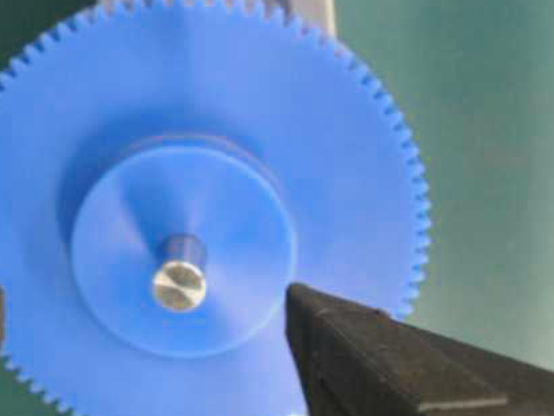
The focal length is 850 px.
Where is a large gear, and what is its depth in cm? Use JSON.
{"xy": [184, 210], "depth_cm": 21.1}
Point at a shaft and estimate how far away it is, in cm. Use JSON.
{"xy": [179, 286], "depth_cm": 19.9}
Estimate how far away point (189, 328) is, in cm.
22.2
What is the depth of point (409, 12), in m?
0.248
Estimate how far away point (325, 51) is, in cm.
20.6
